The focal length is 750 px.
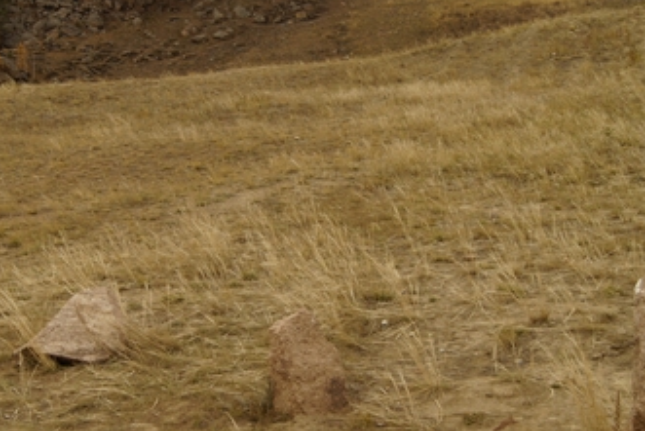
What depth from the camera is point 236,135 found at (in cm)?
1550

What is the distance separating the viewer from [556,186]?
8.78 m

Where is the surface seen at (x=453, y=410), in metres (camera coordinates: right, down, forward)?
(0.63, 0.96, 3.77)

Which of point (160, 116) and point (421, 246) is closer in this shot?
point (421, 246)

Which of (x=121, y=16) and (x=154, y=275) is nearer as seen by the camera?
(x=154, y=275)

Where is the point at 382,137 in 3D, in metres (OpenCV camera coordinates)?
(1.06, -1.41, 13.86)

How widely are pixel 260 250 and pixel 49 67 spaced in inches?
1497

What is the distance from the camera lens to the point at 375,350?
15.3 feet

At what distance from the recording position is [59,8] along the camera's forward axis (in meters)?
46.3

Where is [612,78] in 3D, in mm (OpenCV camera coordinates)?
(6665, -3153, 18292)

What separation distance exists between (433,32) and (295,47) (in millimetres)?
7764

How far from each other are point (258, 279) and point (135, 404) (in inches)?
84.1

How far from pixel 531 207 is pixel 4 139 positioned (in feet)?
44.1

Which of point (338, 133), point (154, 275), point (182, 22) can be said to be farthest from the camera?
point (182, 22)

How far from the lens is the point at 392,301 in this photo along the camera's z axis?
217 inches

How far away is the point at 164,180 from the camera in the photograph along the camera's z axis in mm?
11692

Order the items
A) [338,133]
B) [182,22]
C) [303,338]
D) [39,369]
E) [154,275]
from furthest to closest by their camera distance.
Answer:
1. [182,22]
2. [338,133]
3. [154,275]
4. [39,369]
5. [303,338]

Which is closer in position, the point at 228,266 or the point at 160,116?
the point at 228,266

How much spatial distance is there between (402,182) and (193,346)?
557cm

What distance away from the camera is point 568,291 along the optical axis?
5195 millimetres

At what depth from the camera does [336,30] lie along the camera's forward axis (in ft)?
151

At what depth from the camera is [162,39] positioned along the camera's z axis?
45.4m

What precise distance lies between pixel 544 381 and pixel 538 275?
1708 mm
